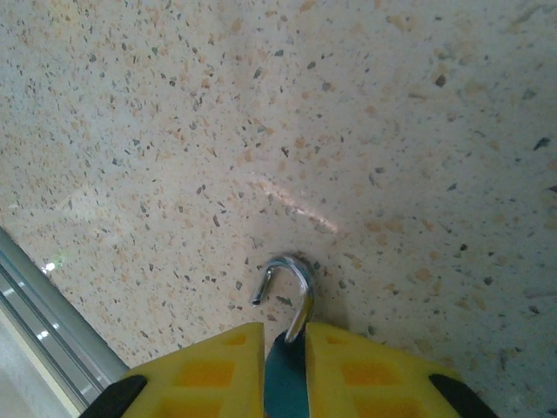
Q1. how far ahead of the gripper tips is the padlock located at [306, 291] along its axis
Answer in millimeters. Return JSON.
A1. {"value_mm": 9}

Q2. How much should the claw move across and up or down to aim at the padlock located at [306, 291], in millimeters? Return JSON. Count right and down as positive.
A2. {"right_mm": 6, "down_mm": -9}

